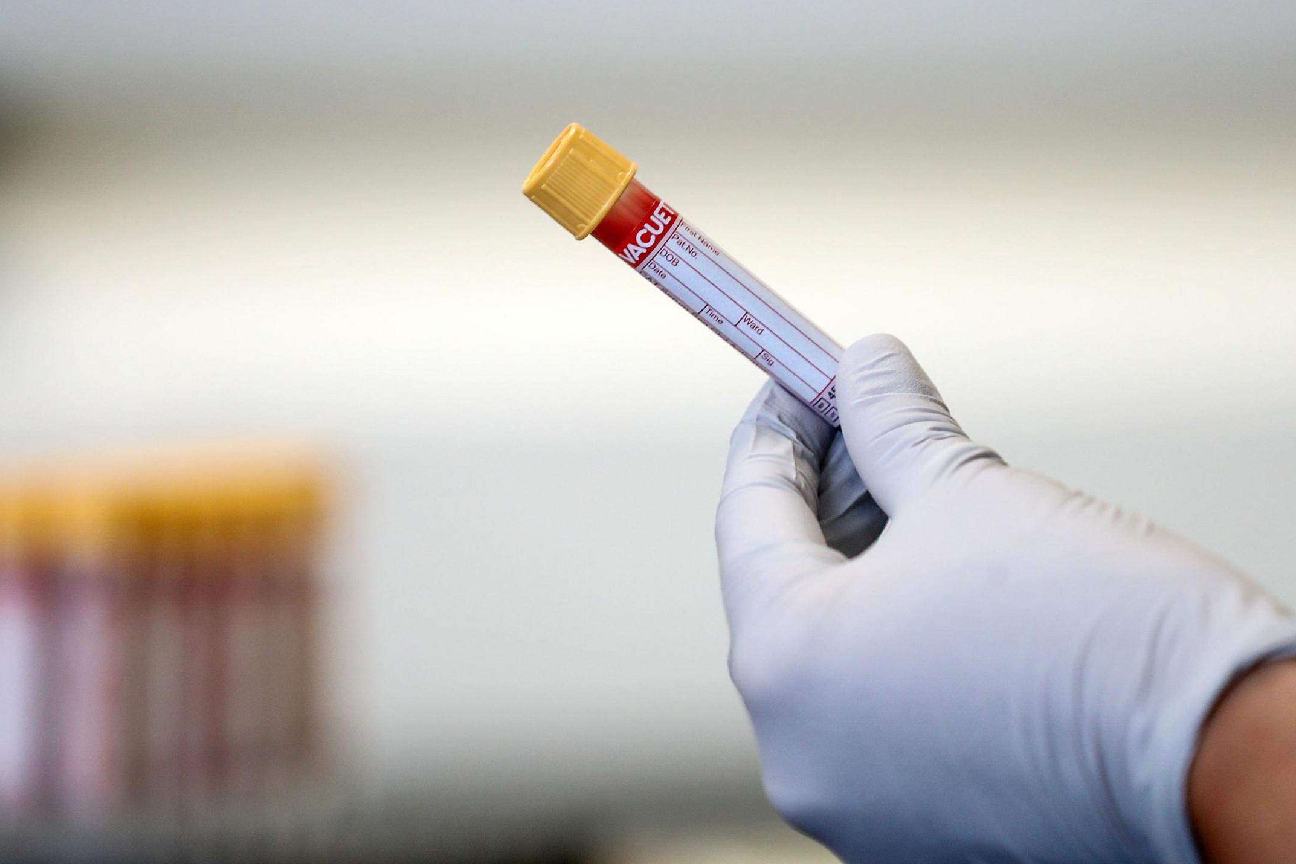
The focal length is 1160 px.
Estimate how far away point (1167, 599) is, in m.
0.167
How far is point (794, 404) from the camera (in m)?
0.239
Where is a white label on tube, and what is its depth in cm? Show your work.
Pixel: (747, 315)
Edge pixels: (657, 209), (839, 415)
Apparent size = √((839 − 657)² + (415 − 209)²) = 275 px
Real size ≈ 5.2 cm
Depth = focal length × real size / apparent size = 1160 × 5.2 / 275 = 21.9 cm
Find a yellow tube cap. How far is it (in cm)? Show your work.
Pixel: (579, 180)
Edge pixels: (551, 219), (606, 144)
Apparent size = √((606 − 551)² + (219 − 144)²) = 93 px
Real size ≈ 1.7 cm
Depth = focal length × real size / apparent size = 1160 × 1.7 / 93 = 21.2 cm
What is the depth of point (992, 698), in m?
0.171
